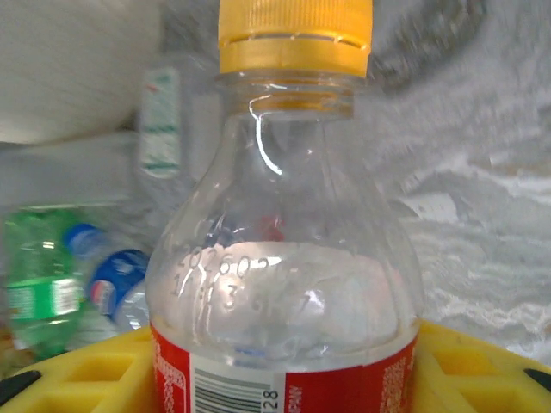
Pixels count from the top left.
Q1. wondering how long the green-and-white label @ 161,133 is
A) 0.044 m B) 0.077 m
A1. B) 0.077 m

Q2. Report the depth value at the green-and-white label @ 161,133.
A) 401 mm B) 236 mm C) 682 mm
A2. B) 236 mm

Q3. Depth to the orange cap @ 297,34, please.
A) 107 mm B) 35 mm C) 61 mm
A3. C) 61 mm

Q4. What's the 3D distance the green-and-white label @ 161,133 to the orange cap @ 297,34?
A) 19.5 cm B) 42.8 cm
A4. A) 19.5 cm

